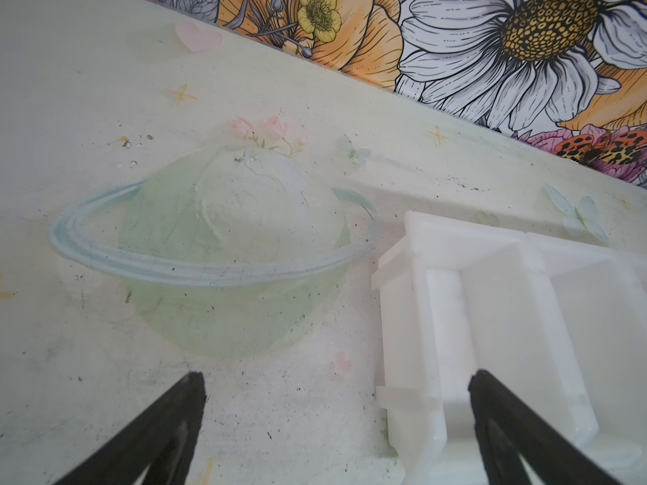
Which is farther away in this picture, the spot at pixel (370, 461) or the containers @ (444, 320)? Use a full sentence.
Of the spot at pixel (370, 461) and the containers @ (444, 320), the one with the larger depth is the containers @ (444, 320).
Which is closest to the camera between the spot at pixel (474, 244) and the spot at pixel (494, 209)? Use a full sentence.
Comparing the spot at pixel (474, 244) with the spot at pixel (494, 209), the nearer to the camera is the spot at pixel (474, 244).
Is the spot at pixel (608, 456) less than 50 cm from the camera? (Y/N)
Y
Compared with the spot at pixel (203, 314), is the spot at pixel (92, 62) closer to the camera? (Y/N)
N
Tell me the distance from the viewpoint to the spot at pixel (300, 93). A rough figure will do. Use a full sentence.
Relative to the camera, the spot at pixel (300, 93) sits at a depth of 34 cm.
